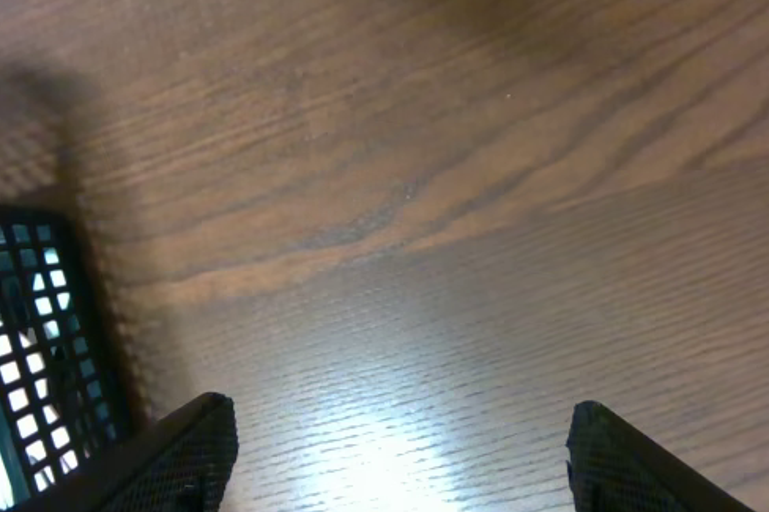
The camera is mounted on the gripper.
Q: Work out how far left or right the black basket at (13, 404) is from the claw. Tell me briefly.
A: Roughly 166 millimetres left.
Q: Work out how far the black basket at (13, 404) is from the camera's viewpoint. Tell me briefly.
A: 217 millimetres or so.
